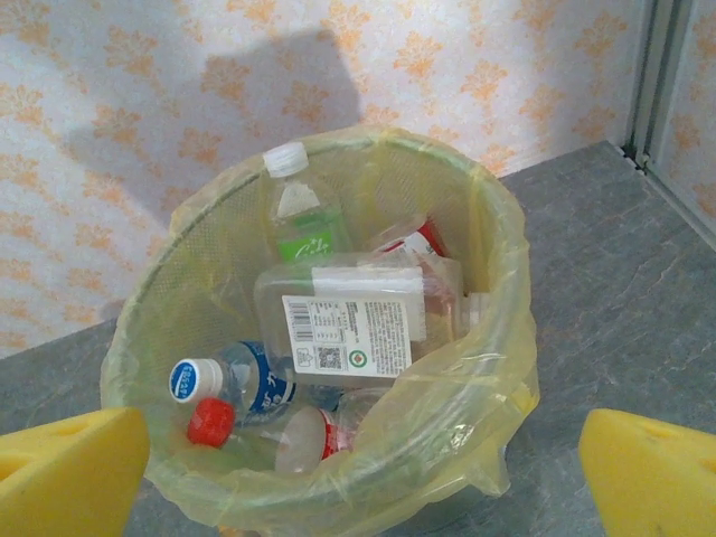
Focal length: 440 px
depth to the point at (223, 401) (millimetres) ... 301
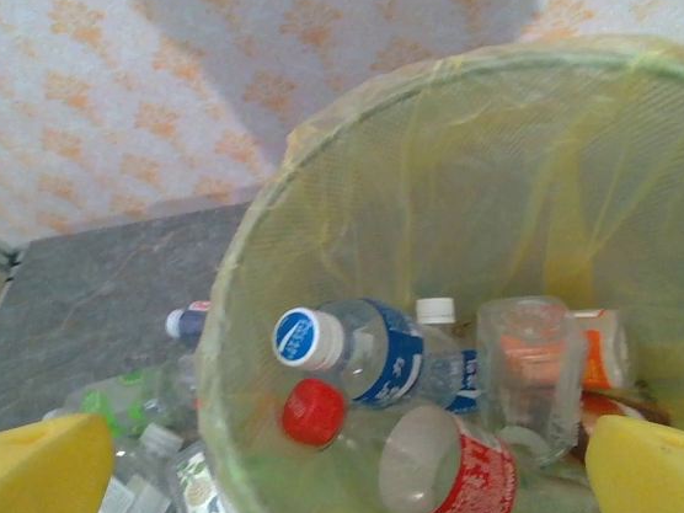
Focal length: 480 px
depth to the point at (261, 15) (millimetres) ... 437
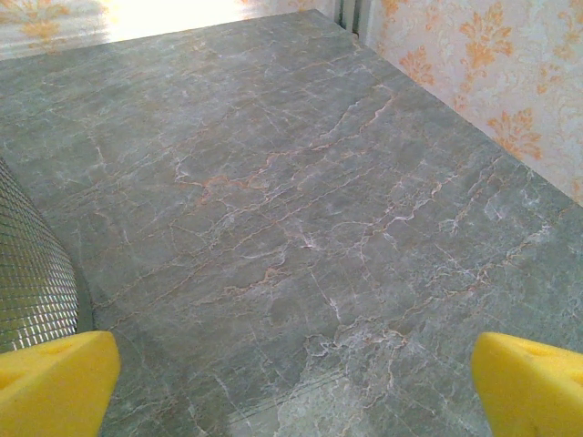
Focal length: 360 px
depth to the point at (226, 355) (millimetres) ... 160
